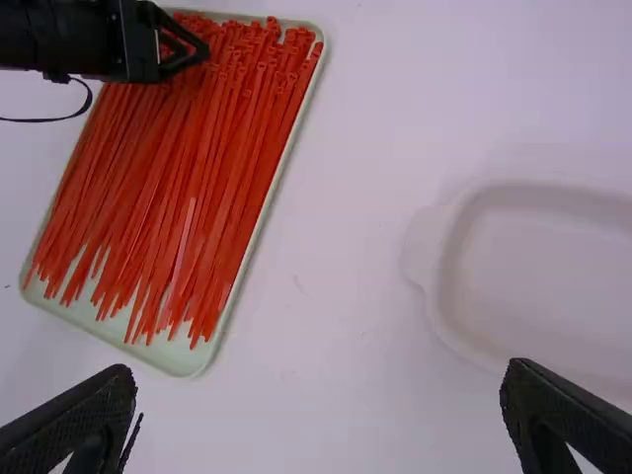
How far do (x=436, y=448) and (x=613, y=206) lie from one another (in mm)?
221

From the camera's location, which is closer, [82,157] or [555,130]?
[555,130]

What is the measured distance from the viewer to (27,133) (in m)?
0.489

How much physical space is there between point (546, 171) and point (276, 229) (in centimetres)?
23.8

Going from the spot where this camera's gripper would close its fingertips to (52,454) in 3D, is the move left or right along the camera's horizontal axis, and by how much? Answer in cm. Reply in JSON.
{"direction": "left", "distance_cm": 4.7}

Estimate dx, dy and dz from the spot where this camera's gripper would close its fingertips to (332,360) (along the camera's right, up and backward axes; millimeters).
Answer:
(12, -67, -235)

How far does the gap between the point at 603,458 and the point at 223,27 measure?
0.485 metres

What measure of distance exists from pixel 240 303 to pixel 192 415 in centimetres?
11.1

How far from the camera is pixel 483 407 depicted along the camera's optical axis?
292 millimetres

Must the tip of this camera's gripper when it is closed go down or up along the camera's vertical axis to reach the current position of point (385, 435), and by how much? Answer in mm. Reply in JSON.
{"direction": "down", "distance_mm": 120}

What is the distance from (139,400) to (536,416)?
0.380 meters

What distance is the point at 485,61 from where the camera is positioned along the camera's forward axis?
1.145ft

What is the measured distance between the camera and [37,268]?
43.8cm

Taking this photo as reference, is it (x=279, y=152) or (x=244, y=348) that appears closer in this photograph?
(x=244, y=348)

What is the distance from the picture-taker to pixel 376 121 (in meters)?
0.365

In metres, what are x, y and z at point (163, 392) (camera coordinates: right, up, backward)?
(-0.146, -0.144, -0.366)

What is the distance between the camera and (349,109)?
1.233 ft

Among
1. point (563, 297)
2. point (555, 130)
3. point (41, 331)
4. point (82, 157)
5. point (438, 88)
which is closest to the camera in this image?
point (563, 297)

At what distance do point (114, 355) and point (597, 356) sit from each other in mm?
424

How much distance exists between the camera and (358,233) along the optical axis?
1.137 feet

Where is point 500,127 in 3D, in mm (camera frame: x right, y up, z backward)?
(158, 98, -333)

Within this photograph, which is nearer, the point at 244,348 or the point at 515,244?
the point at 515,244

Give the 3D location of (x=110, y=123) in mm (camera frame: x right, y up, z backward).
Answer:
(-240, 136, -444)

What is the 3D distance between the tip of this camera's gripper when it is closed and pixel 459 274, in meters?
0.246

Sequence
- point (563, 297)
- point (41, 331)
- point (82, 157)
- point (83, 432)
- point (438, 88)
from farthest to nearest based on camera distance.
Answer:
1. point (82, 157)
2. point (41, 331)
3. point (438, 88)
4. point (563, 297)
5. point (83, 432)

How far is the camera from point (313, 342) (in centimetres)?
33.8

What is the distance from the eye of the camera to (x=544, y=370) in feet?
0.270
